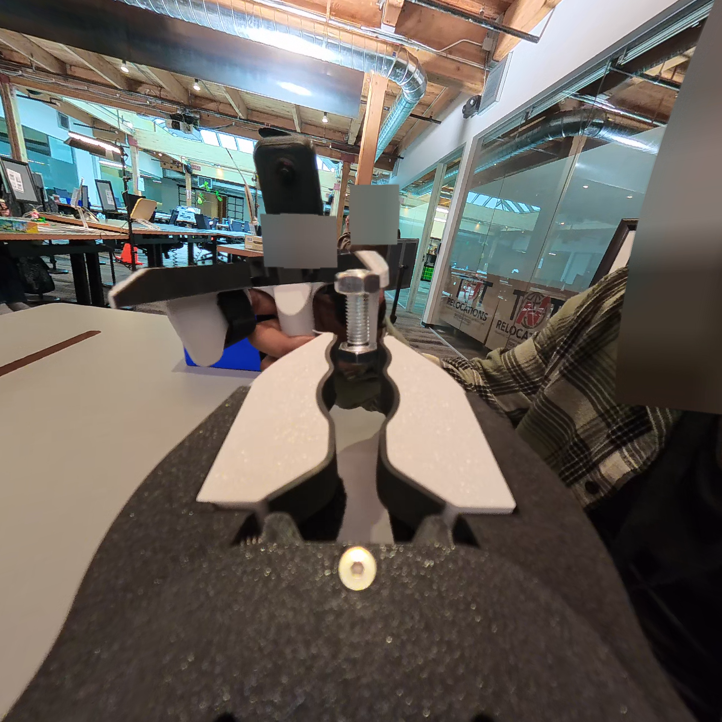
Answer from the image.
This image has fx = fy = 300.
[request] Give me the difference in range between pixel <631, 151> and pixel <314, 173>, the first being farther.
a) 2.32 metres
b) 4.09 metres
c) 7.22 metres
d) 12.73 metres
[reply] a
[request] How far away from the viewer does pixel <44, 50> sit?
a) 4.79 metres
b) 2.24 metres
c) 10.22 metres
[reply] a
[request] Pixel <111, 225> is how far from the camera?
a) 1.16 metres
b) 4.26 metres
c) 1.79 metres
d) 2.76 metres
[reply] d
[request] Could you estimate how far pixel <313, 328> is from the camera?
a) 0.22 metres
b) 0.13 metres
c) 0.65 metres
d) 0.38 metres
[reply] a
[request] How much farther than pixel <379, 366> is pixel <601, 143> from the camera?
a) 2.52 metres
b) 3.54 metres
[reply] a
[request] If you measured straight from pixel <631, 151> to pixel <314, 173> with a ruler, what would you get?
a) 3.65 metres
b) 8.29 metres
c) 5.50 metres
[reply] a
